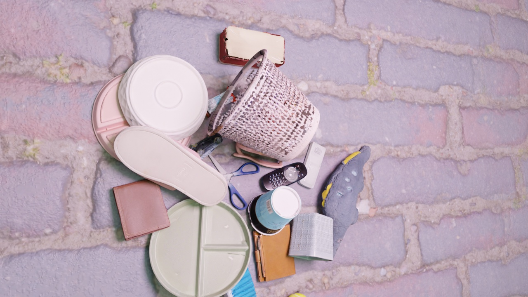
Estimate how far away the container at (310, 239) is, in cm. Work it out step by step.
Endpoints: (310, 212), (310, 260)
Physical size ≈ 12.2 cm
Apparent size = 260 - 212 = 48 px
Focal length ≈ 380 px
Distance from the camera = focal length * physical size / apparent size = 380 * 12.2 / 48 = 96.6 cm
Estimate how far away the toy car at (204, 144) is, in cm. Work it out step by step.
Endpoints: (193, 150), (221, 136)
Physical size ≈ 7.6 cm
Apparent size = sqrt((221 - 193)^2 + (150 - 136)^2) = 31 px
Distance from the camera = focal length * physical size / apparent size = 380 * 7.6 / 31 = 93.2 cm
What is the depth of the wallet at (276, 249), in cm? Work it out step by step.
Endpoints: (254, 230), (261, 282)
Physical size ≈ 13.3 cm
Apparent size = sqrt((261 - 254)^2 + (282 - 230)^2) = 52 px
Distance from the camera = focal length * physical size / apparent size = 380 * 13.3 / 52 = 97.2 cm
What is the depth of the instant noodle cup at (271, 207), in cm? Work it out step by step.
Endpoints: (250, 221), (301, 200)
Physical size ≈ 13.5 cm
Apparent size = sqrt((301 - 250)^2 + (221 - 200)^2) = 55 px
Distance from the camera = focal length * physical size / apparent size = 380 * 13.5 / 55 = 93.3 cm
